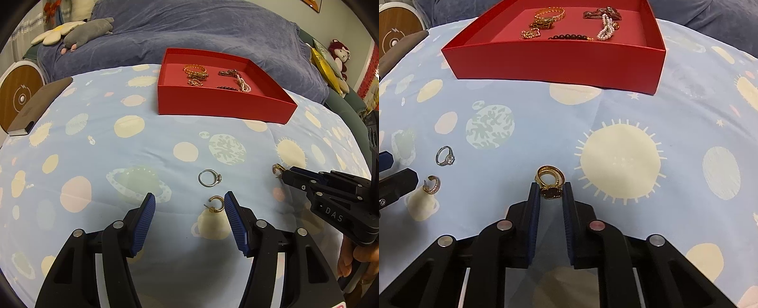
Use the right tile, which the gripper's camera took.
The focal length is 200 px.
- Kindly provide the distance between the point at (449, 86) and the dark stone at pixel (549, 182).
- About 0.188 m apart.
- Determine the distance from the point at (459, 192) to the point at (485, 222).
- About 0.035 m apart.
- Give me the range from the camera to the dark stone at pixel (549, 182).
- 0.139 m, roughly.
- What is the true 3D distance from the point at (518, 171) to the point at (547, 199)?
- Just about 0.032 m.
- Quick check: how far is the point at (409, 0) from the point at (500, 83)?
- Straight line: 1.292 m.
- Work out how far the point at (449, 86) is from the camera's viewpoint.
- Around 0.208 m.
